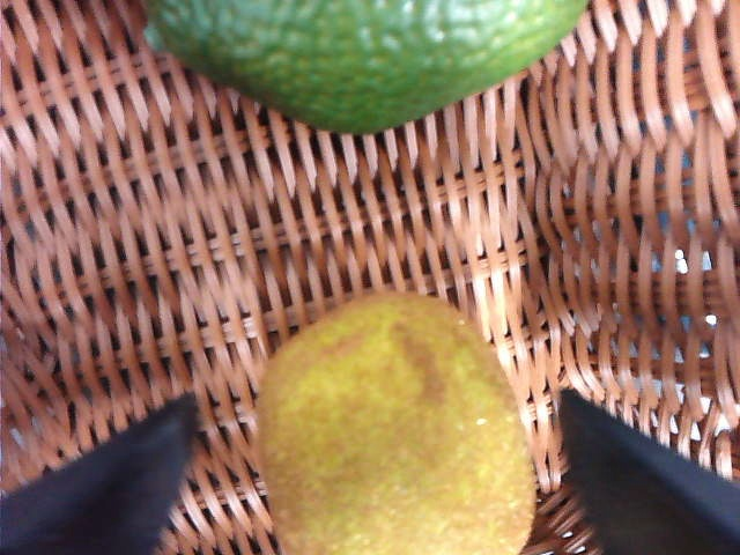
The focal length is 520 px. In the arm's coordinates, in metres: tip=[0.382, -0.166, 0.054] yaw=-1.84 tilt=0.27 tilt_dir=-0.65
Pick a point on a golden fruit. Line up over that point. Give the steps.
Golden fruit: at (393, 430)
Where the gripper would land: (383, 404)
Error right in the picture: about 0.000 m
Error up in the picture: about 0.005 m, ignoring height (the point only appears below the landing spot because of the viewpoint)
Picture right, in the arm's axes = (cos(yaw), sin(yaw)) = (cos(-1.84), sin(-1.84)) = (-0.266, -0.964)
Picture up, in the arm's axes = (-sin(yaw), cos(yaw)) = (0.964, -0.266)
Move = error right * picture right + error up * picture up = 0.000 * (-0.266, -0.964) + 0.005 * (0.964, -0.266) = (0.005, -0.001) m
New position = tip + move = (0.382, -0.166) + (0.005, -0.001) = (0.387, -0.167) m
Distance to move = sqrt(0.005^2 + (-0.001)^2) = 0.005 m
Lined up to begin with (within 0.02 m)? 0.005 < 0.02, so yes
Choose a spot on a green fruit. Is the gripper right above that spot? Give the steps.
Green fruit: at (364, 52)
Where the gripper would land: (383, 404)
Error right in the picture: about -0.006 m
Error up in the picture: about 0.070 m
Picture right, in the arm's axes = (cos(yaw), sin(yaw)) = (cos(-1.84), sin(-1.84)) = (-0.266, -0.964)
Picture up, in the arm's axes = (-sin(yaw), cos(yaw)) = (0.964, -0.266)
Move = error right * picture right + error up * picture up = -0.006 * (-0.266, -0.964) + 0.070 * (0.964, -0.266) = (0.069, -0.013) m
New position = tip + move = (0.382, -0.166) + (0.069, -0.013) = (0.451, -0.179) m
Distance to move = sqrt(0.069^2 + (-0.013)^2) = 0.070 m
Lined up (within 0.02 m)? 0.070 >= 0.02, so no
